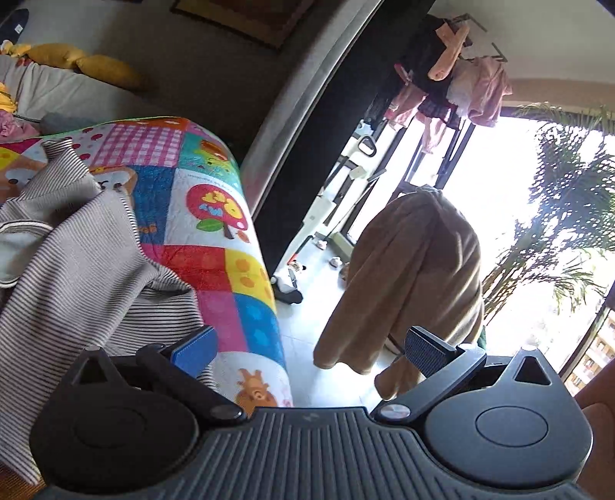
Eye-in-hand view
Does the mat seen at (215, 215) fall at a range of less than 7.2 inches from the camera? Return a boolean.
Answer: False
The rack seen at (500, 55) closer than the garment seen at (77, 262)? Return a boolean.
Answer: False
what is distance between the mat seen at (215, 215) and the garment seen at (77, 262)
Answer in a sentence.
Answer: The actual distance between the mat seen at (215, 215) and the garment seen at (77, 262) is close to 10 inches.
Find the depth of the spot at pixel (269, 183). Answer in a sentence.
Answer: Relative to the camera, the spot at pixel (269, 183) sits at a depth of 30 inches.
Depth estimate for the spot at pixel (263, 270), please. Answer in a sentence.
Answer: The z-distance from the camera to the spot at pixel (263, 270) is 18 inches.
